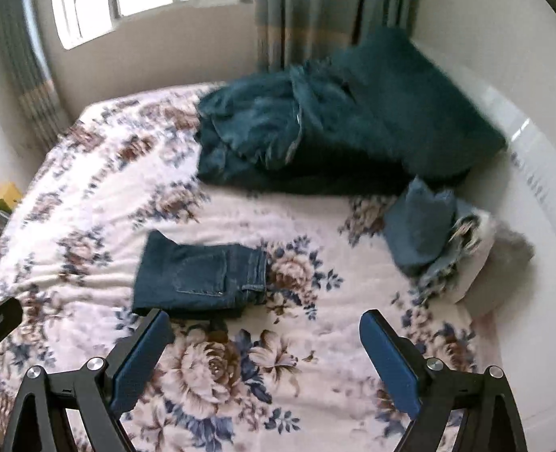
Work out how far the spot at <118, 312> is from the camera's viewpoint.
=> 462 millimeters.
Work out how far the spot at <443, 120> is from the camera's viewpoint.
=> 575 millimeters.
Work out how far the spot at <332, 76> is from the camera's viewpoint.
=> 824 millimeters.
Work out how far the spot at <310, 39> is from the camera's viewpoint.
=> 1093 millimeters.
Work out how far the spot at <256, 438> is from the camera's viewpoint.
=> 339 millimeters.
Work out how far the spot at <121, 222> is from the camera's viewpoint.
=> 612 millimeters.
